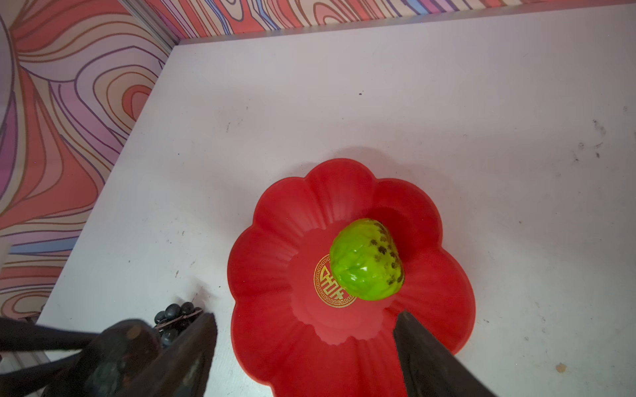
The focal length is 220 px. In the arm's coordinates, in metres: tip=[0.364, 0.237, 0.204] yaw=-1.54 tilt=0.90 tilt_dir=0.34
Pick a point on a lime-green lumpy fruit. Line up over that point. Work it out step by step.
Lime-green lumpy fruit: pixel (367, 269)
Where the gripper would land: (361, 302)
Gap right in the picture ~ 0.017 m
Gap up in the picture ~ 0.028 m
Picture right, in the arm's axes = (cos(yaw), sin(yaw)) = (cos(-1.54), sin(-1.54)) = (0.031, -1.000)
Picture up, in the arm's axes = (-sin(yaw), cos(yaw)) = (1.000, 0.031)
Move = gap right * picture right + gap up * picture up = 0.017 * (0.031, -1.000) + 0.028 * (1.000, 0.031) = (0.029, -0.016) m
Goal = tip + move = (0.364, 0.237) + (0.029, -0.016) = (0.393, 0.221) m
Distance to move = sqrt(0.029**2 + (-0.016)**2) = 0.033 m
Lined up before the move (within 0.02 m)? 0.033 >= 0.02, so no
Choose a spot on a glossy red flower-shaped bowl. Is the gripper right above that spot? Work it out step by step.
Glossy red flower-shaped bowl: pixel (312, 338)
Where the gripper would land: (361, 302)
Gap right in the picture ~ -0.060 m
Gap up in the picture ~ -0.037 m
Picture right, in the arm's axes = (cos(yaw), sin(yaw)) = (cos(-1.54), sin(-1.54)) = (0.031, -1.000)
Picture up, in the arm's axes = (-sin(yaw), cos(yaw)) = (1.000, 0.031)
Move = gap right * picture right + gap up * picture up = -0.060 * (0.031, -1.000) + (-0.037) * (1.000, 0.031) = (-0.039, 0.059) m
Goal = tip + move = (0.364, 0.237) + (-0.039, 0.059) = (0.325, 0.296) m
Distance to move = sqrt((-0.039)**2 + 0.059**2) = 0.071 m
Lined up (within 0.02 m)? 0.071 >= 0.02, so no
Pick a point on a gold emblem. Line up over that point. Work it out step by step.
Gold emblem: pixel (330, 291)
Where the gripper would land: (361, 302)
Gap right in the picture ~ -0.038 m
Gap up in the picture ~ 0.011 m
Picture right, in the arm's axes = (cos(yaw), sin(yaw)) = (cos(-1.54), sin(-1.54)) = (0.031, -1.000)
Picture up, in the arm's axes = (-sin(yaw), cos(yaw)) = (1.000, 0.031)
Move = gap right * picture right + gap up * picture up = -0.038 * (0.031, -1.000) + 0.011 * (1.000, 0.031) = (0.010, 0.038) m
Goal = tip + move = (0.364, 0.237) + (0.010, 0.038) = (0.374, 0.275) m
Distance to move = sqrt(0.010**2 + 0.038**2) = 0.039 m
Lined up before the move (within 0.02 m)? 0.039 >= 0.02, so no
